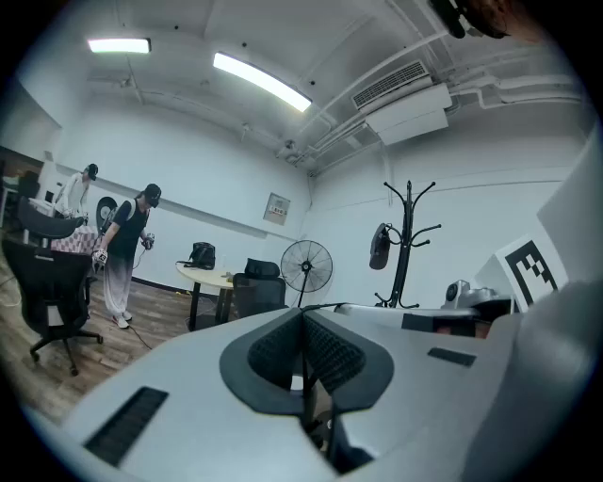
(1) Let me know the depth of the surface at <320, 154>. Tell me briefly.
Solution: Somewhere near 2.50 meters.
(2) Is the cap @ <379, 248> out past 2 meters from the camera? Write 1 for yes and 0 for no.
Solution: 0
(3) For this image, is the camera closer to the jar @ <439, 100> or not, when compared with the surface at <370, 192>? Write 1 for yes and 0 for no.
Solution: I can't spot any jar.
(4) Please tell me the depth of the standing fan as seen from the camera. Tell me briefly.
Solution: About 2.23 meters from the camera.
